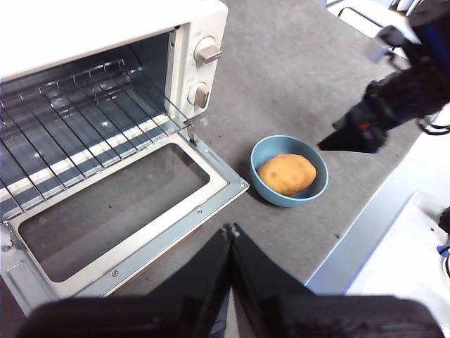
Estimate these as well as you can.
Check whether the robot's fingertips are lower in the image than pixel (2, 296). no
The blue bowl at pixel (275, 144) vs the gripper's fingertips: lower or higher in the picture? higher
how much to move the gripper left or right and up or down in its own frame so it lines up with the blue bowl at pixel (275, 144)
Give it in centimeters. right by 7.3 and down by 7.2
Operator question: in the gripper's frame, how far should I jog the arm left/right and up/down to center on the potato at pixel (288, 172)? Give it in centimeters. right by 8.5 and down by 9.9
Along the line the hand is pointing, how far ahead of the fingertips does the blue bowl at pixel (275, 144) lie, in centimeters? 39.1
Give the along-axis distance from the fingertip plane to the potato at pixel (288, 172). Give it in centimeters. 33.5
